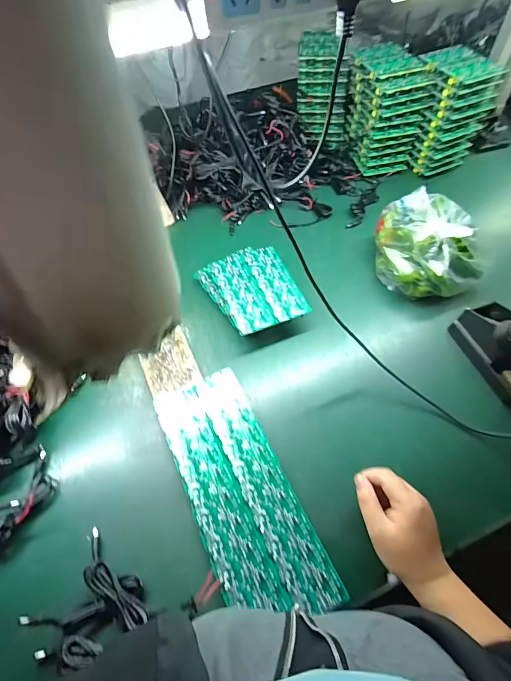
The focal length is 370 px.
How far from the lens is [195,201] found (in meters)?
0.81

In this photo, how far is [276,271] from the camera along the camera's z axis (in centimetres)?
66.3

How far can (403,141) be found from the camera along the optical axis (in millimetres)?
812

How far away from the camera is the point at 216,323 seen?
654 mm

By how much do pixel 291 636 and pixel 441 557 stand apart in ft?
0.72

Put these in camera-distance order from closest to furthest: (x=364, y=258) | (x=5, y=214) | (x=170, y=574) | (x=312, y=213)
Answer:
(x=5, y=214), (x=170, y=574), (x=364, y=258), (x=312, y=213)

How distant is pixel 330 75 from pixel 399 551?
891 millimetres

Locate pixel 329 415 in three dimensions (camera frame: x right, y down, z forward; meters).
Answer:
(0.115, 0.117, 0.575)

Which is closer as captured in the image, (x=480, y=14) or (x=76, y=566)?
(x=76, y=566)

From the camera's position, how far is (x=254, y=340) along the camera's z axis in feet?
2.08

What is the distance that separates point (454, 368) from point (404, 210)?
29.7cm

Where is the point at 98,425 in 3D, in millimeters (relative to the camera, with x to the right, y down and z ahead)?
(-240, 131, 568)

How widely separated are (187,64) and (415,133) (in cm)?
49.4

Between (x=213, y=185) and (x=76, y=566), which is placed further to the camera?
(x=213, y=185)

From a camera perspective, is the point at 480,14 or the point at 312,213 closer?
the point at 312,213

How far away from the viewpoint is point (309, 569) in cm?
43.5

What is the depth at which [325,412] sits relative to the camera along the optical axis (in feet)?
1.89

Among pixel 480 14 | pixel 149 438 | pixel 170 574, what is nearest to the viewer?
pixel 170 574

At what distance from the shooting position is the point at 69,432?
56.2 cm

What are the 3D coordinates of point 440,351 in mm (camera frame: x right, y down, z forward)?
(305, 18, 608)

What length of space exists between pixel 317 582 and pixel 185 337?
0.40m

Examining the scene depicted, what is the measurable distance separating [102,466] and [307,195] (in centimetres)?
68.1

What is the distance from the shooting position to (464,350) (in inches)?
23.91
